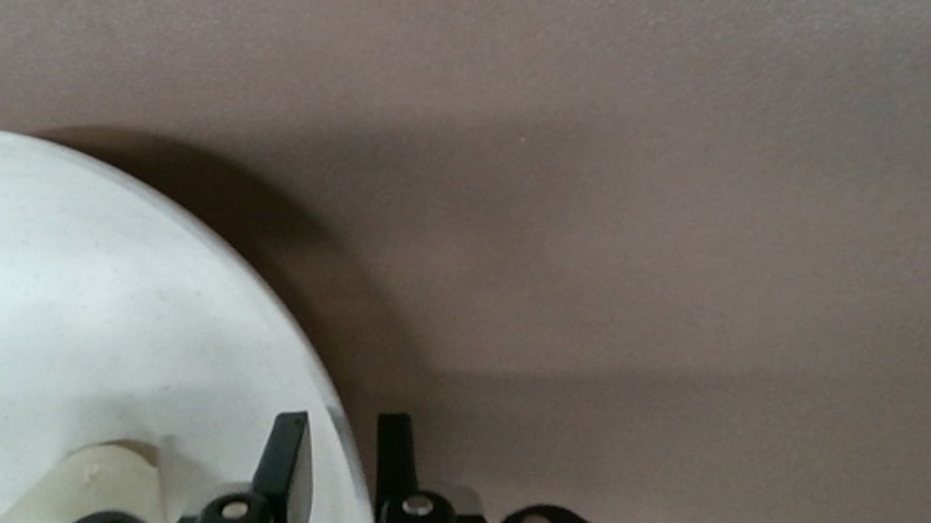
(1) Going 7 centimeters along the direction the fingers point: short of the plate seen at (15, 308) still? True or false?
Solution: false
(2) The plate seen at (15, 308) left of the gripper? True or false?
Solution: true
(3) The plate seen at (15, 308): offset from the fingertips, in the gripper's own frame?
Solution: 9.3 centimeters to the left, 2.5 centimeters up and 3.5 centimeters forward
